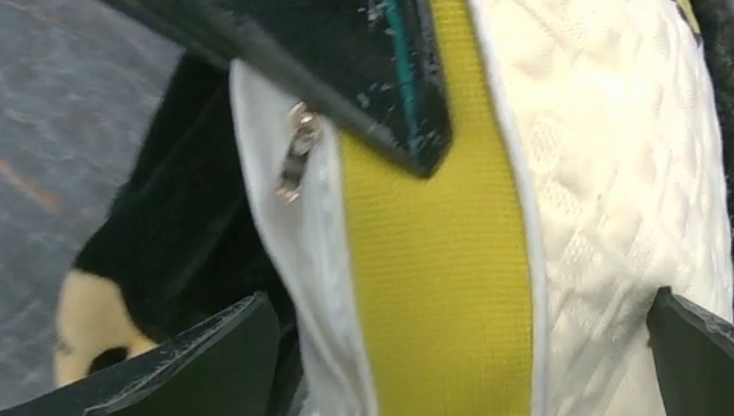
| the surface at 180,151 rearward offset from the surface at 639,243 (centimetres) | 12 |
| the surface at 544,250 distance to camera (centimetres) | 13 |
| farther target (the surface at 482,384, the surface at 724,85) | surface at 724,85 |
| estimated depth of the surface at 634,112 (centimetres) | 14 |
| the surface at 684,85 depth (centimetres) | 15 |
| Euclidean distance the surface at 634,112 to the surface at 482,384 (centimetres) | 7 |
